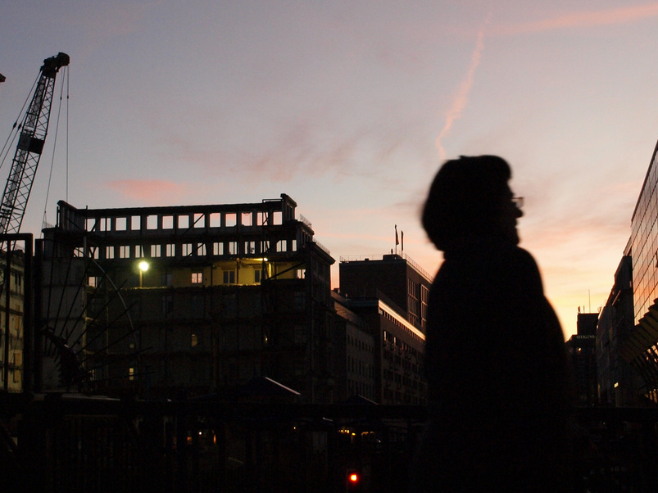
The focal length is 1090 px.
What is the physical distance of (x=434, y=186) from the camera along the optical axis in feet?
11.5

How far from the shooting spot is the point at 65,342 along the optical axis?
19.7 metres

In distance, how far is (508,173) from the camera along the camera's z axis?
11.5ft

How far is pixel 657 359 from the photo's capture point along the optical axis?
132 feet

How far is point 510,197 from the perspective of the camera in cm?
347

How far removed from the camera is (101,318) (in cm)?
4592

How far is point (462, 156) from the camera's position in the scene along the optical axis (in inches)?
139
